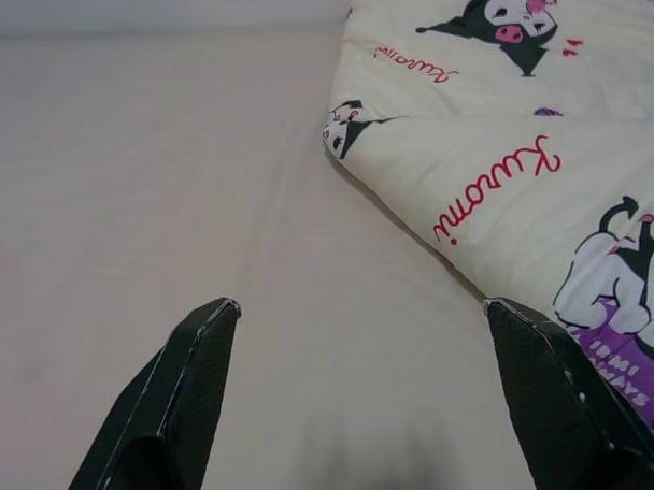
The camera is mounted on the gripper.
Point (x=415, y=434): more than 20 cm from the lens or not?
yes
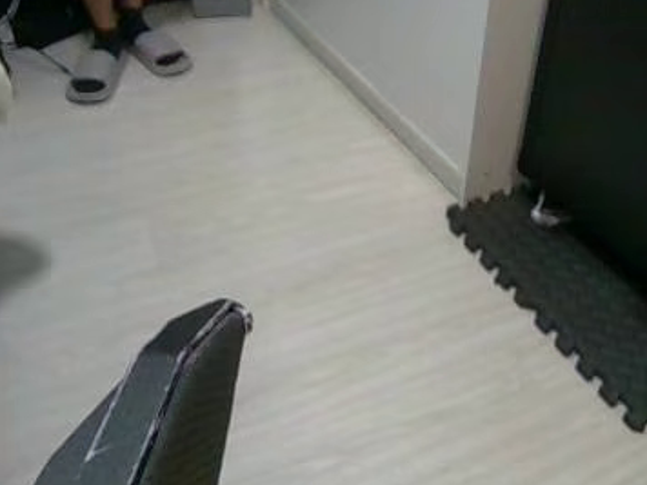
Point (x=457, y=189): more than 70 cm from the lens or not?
yes
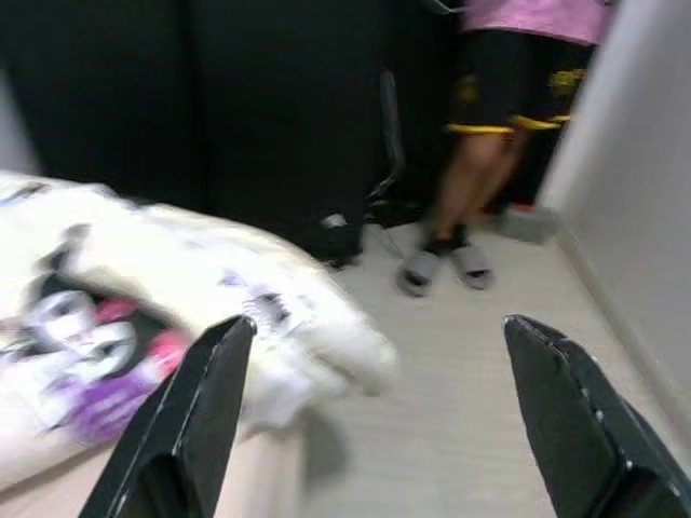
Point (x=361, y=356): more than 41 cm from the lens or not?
yes
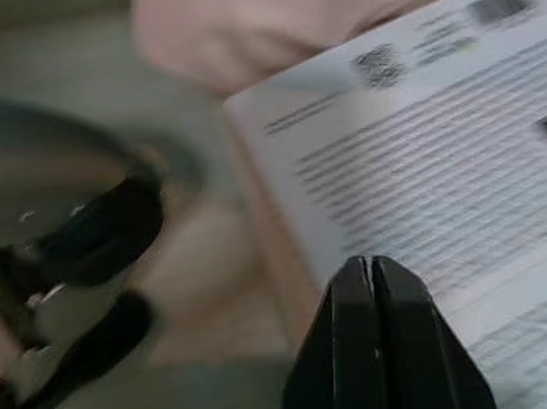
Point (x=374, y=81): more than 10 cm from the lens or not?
yes
